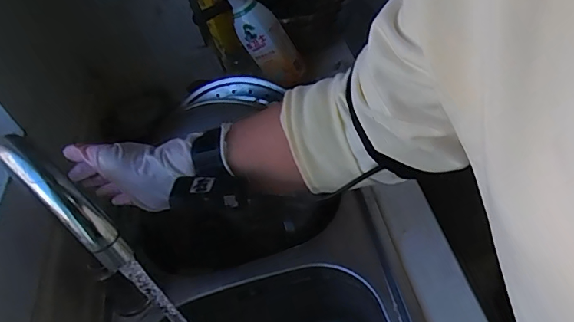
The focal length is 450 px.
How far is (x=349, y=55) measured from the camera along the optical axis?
873 mm

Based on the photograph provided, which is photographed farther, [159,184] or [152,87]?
[152,87]

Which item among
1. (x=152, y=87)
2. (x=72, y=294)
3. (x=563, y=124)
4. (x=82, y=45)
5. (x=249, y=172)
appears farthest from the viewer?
(x=152, y=87)

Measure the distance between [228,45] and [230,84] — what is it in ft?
0.414

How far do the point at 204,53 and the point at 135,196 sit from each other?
0.438 meters

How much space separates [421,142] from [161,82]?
2.015ft

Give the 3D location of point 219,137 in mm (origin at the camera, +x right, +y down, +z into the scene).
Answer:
(-70, -26, 486)

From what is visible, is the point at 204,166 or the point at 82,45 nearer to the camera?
the point at 204,166

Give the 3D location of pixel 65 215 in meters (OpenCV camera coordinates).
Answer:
(-0.154, 0.037, 0.338)

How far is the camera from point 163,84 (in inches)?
33.43

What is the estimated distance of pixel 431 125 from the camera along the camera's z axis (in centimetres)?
33.6

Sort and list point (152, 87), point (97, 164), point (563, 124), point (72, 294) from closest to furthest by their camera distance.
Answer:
point (563, 124), point (97, 164), point (72, 294), point (152, 87)

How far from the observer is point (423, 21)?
0.883 feet

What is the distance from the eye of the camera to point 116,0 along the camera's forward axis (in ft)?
2.548

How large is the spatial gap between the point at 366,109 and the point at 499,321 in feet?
1.056

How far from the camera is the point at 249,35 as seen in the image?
77.5 cm

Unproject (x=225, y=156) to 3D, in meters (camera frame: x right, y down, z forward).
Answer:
(-0.061, -0.006, 0.467)

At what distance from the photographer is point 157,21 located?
839 millimetres

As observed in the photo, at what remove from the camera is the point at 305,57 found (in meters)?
0.847

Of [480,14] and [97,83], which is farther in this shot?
[97,83]

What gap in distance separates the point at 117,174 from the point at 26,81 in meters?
0.283

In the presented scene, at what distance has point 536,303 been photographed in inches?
10.51

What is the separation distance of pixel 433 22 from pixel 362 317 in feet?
1.771
